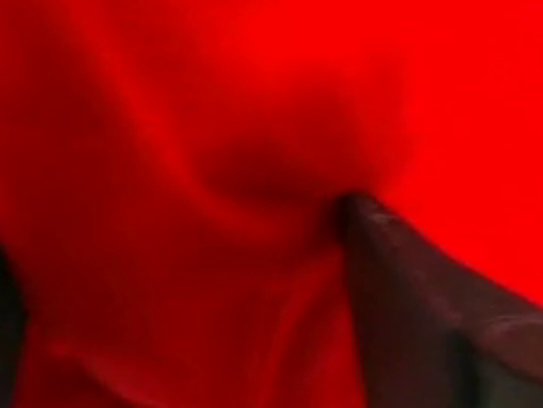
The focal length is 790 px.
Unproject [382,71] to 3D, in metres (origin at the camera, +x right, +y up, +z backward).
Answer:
(0.020, 0.024, -0.141)

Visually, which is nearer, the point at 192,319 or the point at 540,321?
the point at 540,321

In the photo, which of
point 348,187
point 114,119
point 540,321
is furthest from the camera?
point 348,187

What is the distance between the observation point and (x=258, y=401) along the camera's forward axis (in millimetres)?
145

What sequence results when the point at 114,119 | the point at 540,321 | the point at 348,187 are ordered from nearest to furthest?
the point at 540,321, the point at 114,119, the point at 348,187

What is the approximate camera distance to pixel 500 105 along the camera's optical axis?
15.4 centimetres

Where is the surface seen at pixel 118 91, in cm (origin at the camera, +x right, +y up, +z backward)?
(-2.4, 1.8, -12.1)

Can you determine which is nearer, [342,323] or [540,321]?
[540,321]

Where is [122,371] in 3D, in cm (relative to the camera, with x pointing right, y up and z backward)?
(-2.5, -2.8, -13.5)

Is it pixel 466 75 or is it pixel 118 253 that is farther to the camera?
pixel 466 75

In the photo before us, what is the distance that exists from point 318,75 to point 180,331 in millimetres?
49

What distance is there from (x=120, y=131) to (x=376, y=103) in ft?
0.154

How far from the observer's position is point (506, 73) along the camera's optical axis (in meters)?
0.152

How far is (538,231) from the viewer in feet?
0.548

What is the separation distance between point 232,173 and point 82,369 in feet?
0.152

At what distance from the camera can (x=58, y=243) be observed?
0.126m

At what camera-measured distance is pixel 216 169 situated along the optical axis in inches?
5.11

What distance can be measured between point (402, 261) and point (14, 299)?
0.220ft

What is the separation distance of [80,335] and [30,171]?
0.096ft

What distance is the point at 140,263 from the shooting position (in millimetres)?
129

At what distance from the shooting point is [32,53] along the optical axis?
11.6cm

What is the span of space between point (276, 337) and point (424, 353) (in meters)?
0.053

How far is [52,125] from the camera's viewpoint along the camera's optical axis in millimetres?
120
